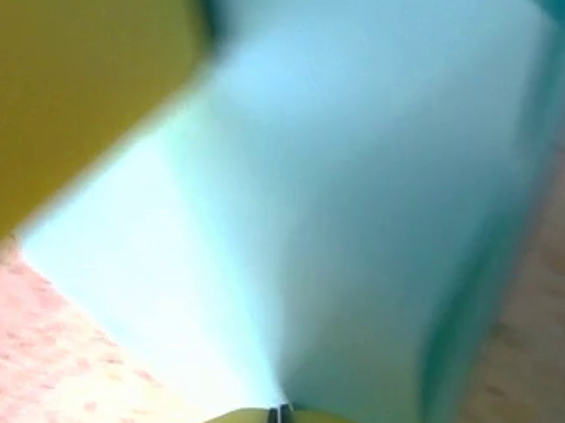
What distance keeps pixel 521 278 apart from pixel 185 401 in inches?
2.96

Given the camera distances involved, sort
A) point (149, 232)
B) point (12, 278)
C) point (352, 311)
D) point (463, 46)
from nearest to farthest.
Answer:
point (463, 46) → point (352, 311) → point (149, 232) → point (12, 278)

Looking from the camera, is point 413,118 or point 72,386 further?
point 72,386

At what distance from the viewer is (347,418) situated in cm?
8.6

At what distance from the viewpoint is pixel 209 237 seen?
0.092m

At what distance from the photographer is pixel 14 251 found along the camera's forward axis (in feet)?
0.487

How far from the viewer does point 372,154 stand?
66mm

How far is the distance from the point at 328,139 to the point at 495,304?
0.023 m

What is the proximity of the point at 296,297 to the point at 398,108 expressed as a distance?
31mm

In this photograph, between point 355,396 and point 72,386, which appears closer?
point 355,396

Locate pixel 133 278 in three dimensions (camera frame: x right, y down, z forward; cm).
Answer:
(-2.5, 1.1, 11.3)

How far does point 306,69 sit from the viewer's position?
0.067 meters

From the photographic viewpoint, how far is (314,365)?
0.285 ft

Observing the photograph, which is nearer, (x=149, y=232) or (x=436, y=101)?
(x=436, y=101)

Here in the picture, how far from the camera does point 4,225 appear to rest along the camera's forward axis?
2.22 inches

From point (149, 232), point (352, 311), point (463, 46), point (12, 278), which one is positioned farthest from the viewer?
point (12, 278)

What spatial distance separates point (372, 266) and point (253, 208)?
0.018 meters

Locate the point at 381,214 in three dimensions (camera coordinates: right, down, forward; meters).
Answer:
(0.010, 0.000, 0.068)

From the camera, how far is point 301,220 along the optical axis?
0.077 metres

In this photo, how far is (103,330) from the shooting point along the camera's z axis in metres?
0.131

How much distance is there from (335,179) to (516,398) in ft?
0.092

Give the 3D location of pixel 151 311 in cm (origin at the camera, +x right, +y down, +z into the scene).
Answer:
(-2.2, 1.7, 11.3)
